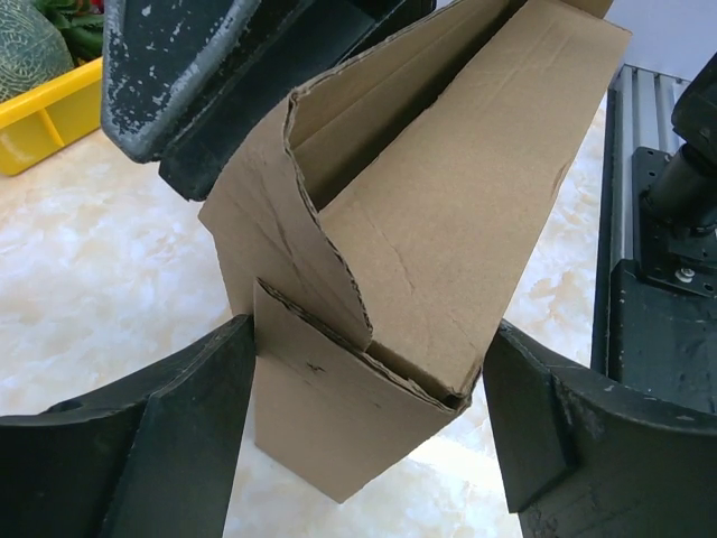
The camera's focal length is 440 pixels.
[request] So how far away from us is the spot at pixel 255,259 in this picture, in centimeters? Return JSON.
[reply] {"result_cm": 11.0}
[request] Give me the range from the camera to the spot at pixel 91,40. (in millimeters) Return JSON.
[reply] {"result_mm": 426}
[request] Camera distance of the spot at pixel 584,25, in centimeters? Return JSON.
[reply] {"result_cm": 23.0}
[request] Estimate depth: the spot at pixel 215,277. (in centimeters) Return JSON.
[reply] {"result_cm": 33.4}
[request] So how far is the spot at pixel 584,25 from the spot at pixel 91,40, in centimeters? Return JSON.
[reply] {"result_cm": 44.3}
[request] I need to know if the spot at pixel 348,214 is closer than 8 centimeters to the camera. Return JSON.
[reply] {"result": false}
